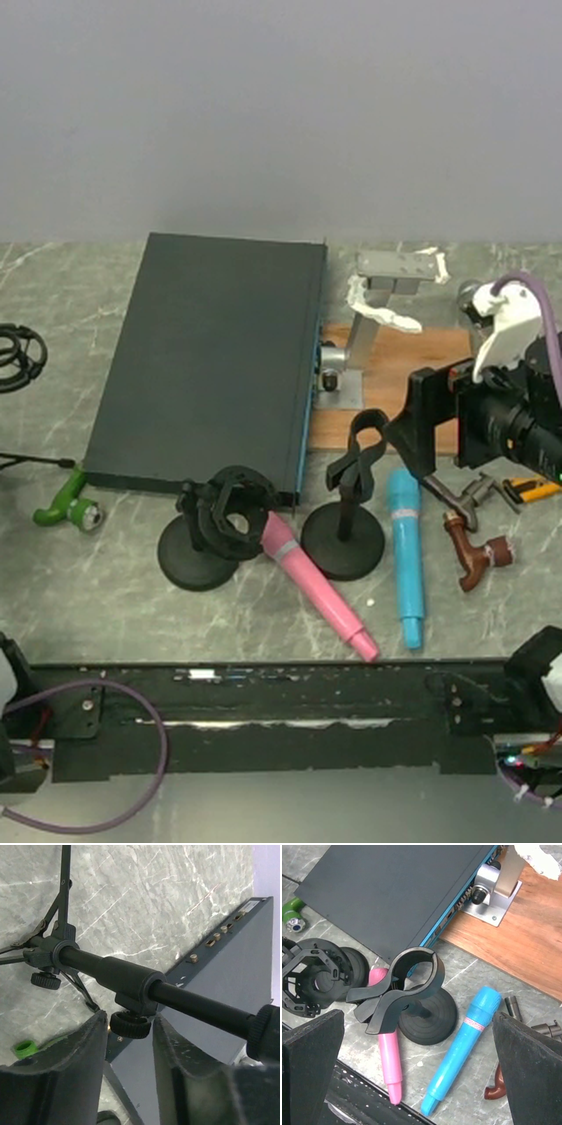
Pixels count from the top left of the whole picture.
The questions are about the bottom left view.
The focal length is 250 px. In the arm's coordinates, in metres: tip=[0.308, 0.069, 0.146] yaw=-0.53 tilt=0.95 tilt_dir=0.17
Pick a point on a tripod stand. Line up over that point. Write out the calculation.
Tripod stand: at (127, 976)
Spot straight below the gripper: (55, 983)
Error right in the picture ≈ -0.008 m, after correcting for the viewing angle (in raw pixels, the point is right of the landing spot)
Error up in the picture ≈ 0.027 m
Picture right, in the arm's axes = (cos(yaw), sin(yaw)) = (cos(-0.53), sin(-0.53)) = (0.863, -0.506)
Picture up, in the arm's axes = (-sin(yaw), cos(yaw)) = (0.506, 0.863)
Move = error right × picture right + error up × picture up = -0.008 × (0.863, -0.506) + 0.027 × (0.506, 0.863) = (0.007, 0.027) m
Goal = tip + move = (0.308, 0.069) + (0.007, 0.027) = (0.315, 0.096) m
Distance to move = √(0.007² + 0.027²) = 0.028 m
Lined up already (within 0.02 m)? 0.028 ≥ 0.02, so no
